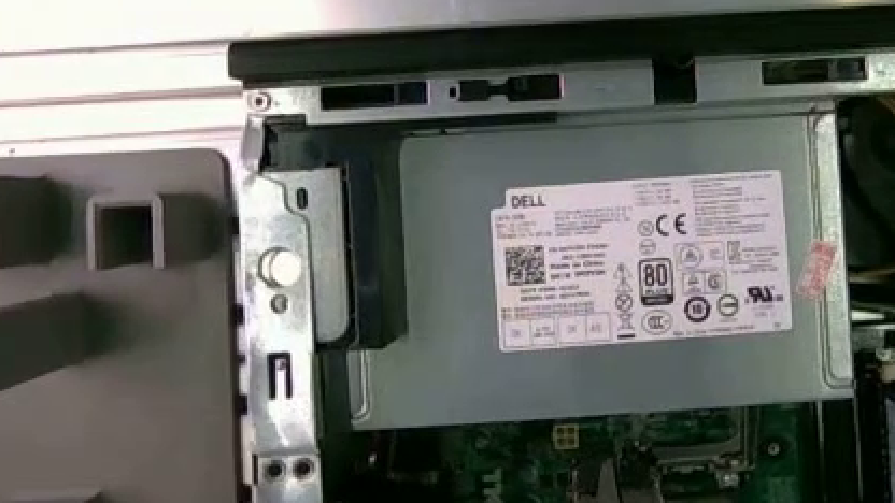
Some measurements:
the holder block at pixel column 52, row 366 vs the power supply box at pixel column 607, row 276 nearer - The power supply box.
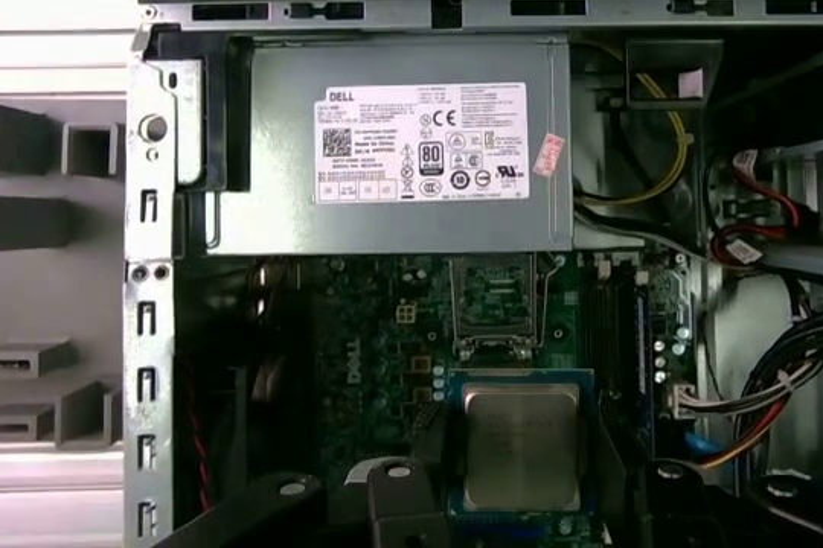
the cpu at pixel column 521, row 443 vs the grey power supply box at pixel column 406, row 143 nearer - The cpu.
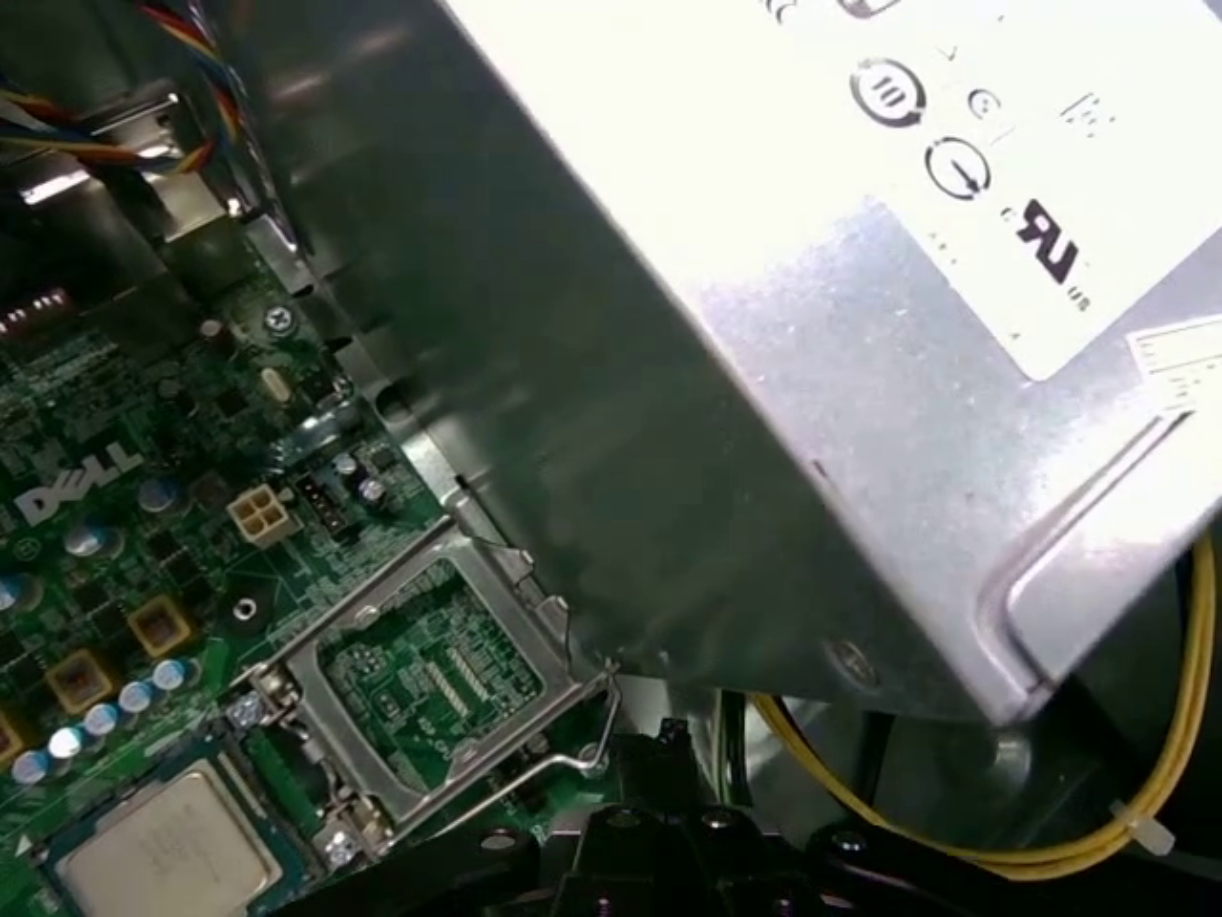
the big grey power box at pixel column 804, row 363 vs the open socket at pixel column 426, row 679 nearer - The big grey power box.
